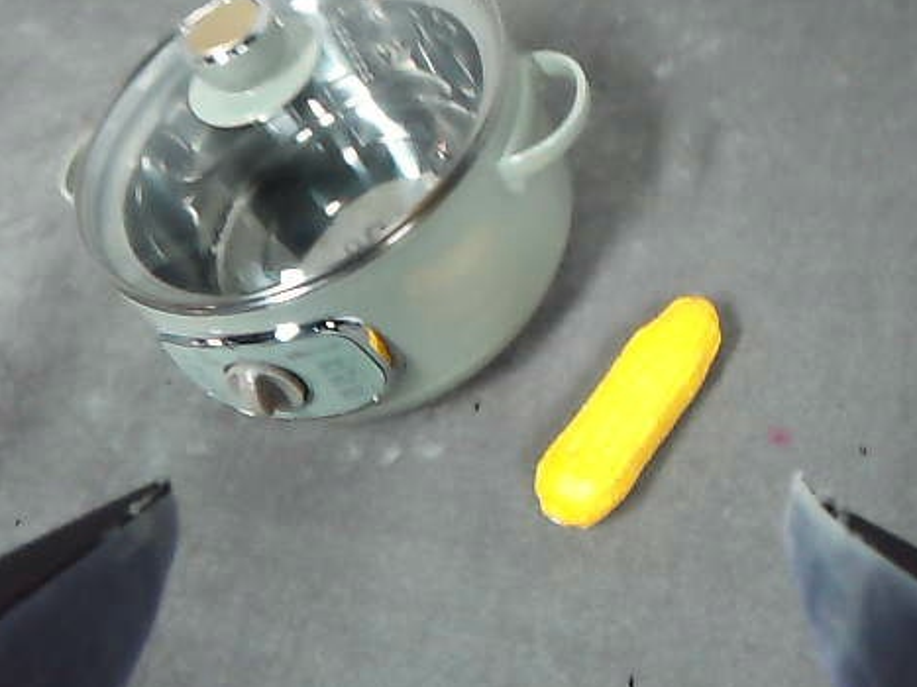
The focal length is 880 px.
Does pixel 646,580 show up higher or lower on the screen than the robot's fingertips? lower
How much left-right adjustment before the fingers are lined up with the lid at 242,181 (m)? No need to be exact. 0.15 meters to the left
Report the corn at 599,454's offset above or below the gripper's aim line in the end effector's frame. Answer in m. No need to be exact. 0.13 meters down
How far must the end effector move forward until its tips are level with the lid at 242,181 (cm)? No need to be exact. about 41 centimeters
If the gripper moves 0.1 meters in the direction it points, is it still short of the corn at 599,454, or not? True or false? true
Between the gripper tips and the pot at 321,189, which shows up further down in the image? the gripper tips
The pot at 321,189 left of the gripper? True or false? true
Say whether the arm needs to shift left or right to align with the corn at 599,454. right
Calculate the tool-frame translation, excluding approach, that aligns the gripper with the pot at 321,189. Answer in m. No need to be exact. 0.11 meters to the left; 0.04 meters down
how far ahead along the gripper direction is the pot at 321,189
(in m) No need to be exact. about 0.43 meters
